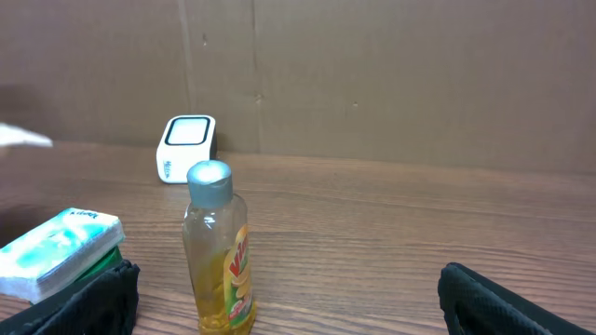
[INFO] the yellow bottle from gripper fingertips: 13.4 centimetres.
